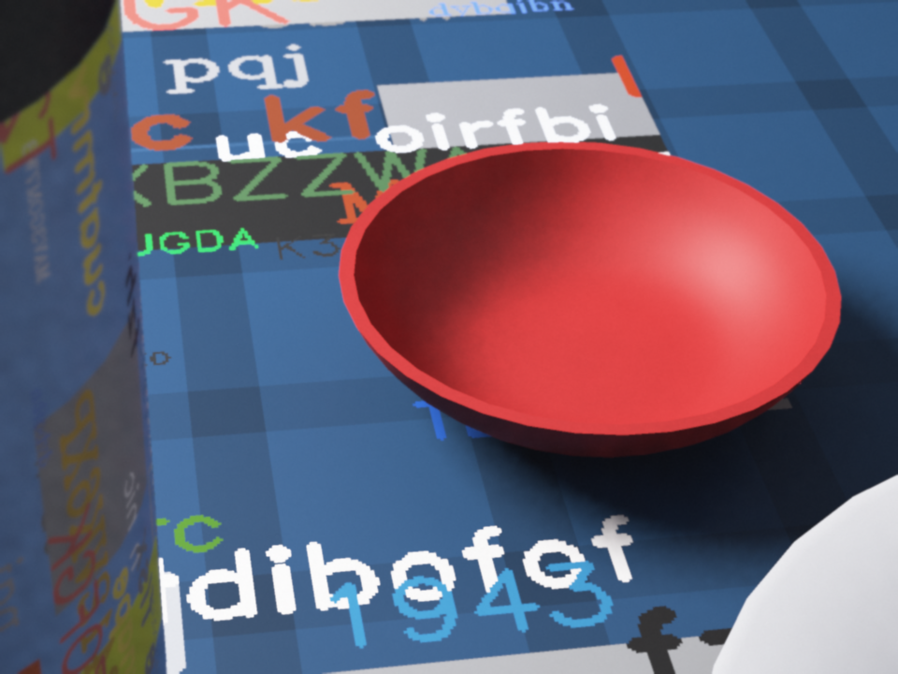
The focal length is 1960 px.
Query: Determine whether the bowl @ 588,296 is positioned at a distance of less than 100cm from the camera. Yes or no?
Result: Yes.
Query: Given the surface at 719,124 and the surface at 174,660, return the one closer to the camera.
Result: Comparing how far the surface at 719,124 and the surface at 174,660 are from the camera, the nearer is the surface at 174,660.
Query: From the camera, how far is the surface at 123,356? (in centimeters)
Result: Seen from the camera, the surface at 123,356 lies at a depth of 22.6cm.
